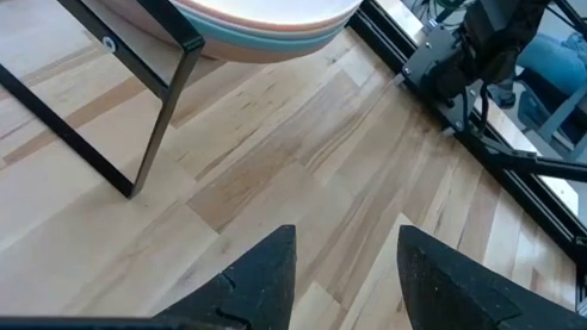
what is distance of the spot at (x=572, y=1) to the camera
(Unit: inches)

57.2

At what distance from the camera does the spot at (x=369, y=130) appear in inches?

18.8

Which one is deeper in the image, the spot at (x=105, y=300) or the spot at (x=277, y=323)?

spot at (x=105, y=300)

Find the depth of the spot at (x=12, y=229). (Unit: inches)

9.9

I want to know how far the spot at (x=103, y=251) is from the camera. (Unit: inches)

10.7

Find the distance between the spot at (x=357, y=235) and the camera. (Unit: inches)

15.4

